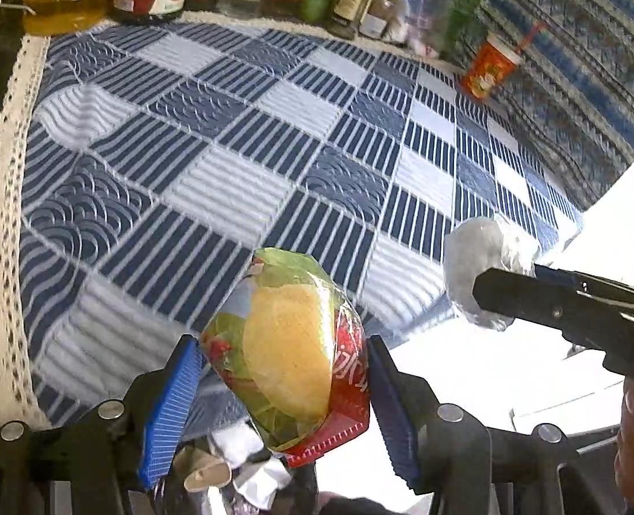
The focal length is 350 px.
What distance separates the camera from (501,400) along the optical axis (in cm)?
132.5

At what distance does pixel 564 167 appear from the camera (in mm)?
591

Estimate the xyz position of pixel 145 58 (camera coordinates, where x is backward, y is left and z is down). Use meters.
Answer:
(-0.296, 0.174, -0.209)

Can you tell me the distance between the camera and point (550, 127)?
579 millimetres

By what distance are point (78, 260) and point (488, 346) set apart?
62.75 inches

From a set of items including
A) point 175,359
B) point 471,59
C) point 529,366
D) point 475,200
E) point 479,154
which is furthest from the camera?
point 529,366

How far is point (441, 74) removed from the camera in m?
0.598

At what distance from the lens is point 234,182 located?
25.4 centimetres

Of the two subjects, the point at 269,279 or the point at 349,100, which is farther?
the point at 349,100

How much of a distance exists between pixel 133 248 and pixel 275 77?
260mm

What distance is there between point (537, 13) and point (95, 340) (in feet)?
2.836

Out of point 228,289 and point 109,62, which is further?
point 109,62

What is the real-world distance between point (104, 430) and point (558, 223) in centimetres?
62.1

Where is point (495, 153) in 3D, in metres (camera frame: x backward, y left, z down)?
(-0.492, -0.284, -0.160)

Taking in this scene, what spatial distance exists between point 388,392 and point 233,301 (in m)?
0.056

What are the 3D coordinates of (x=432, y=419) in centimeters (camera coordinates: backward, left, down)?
(-7.7, -2.9, 3.9)

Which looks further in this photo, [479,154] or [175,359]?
[479,154]

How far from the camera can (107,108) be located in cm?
24.2

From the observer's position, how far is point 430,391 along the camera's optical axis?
0.289 feet

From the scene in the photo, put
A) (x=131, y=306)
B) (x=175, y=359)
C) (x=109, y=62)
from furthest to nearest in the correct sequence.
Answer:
(x=109, y=62)
(x=131, y=306)
(x=175, y=359)

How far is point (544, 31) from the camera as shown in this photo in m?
0.498

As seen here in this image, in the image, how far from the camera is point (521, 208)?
0.437 metres

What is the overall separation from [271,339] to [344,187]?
215mm
